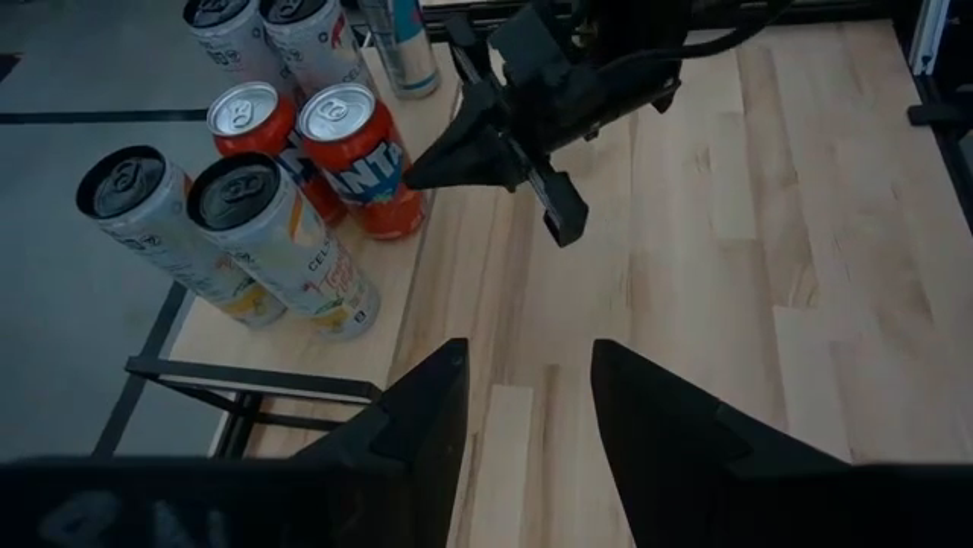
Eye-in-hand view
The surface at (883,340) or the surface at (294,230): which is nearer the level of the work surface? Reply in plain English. The one that's lower is the surface at (883,340).
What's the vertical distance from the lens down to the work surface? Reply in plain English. The lens's height over the work surface is 48.7 cm.
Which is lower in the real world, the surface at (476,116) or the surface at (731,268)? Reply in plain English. The one that's lower is the surface at (731,268).
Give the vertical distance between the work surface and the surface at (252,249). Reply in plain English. Relative to the work surface, the height of the surface at (252,249) is 28.2 cm.
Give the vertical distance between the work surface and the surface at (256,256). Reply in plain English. Relative to the work surface, the height of the surface at (256,256) is 27.6 cm.
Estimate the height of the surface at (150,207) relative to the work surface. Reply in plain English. The surface at (150,207) is 29.5 cm above the work surface.
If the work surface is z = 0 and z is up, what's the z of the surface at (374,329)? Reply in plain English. Measured up from the work surface, the surface at (374,329) is at 14.6 cm.
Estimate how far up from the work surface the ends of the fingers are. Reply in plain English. The tool tip's height over the work surface is 38.1 cm.
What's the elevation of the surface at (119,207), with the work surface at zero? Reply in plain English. The surface at (119,207) is 29.8 cm above the work surface.
